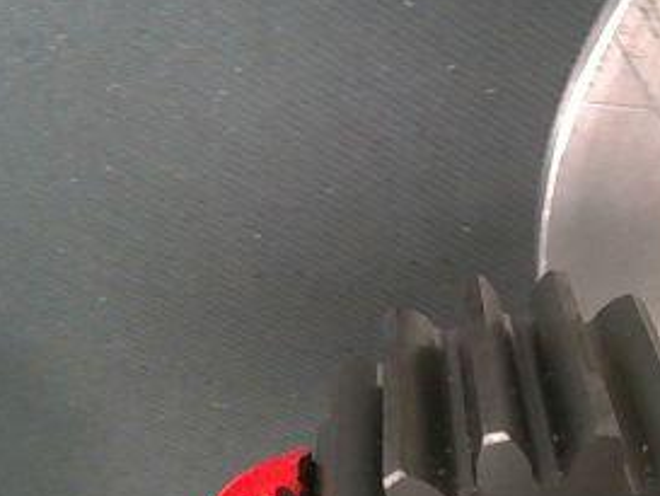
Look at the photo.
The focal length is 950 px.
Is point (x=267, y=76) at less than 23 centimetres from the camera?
Yes
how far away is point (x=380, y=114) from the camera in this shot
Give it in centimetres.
Somewhere near 12.7 centimetres.
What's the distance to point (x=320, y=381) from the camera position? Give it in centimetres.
The depth is 14.6 centimetres.
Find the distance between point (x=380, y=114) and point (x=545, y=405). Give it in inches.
Looks like 2.3 inches.
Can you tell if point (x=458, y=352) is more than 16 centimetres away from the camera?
No
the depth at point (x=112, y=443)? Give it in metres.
Approximately 0.154 metres.
